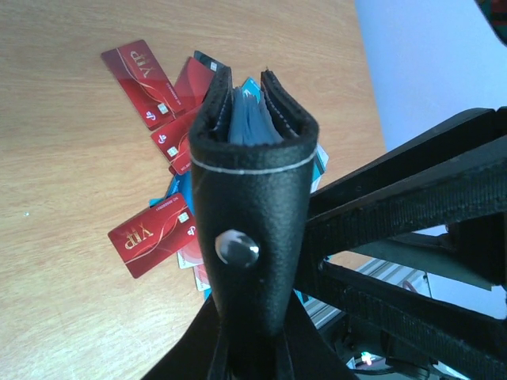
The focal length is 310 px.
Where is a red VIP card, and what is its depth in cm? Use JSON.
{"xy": [136, 69], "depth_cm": 33.1}
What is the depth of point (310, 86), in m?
0.526
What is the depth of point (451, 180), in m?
0.064
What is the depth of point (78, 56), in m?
0.296
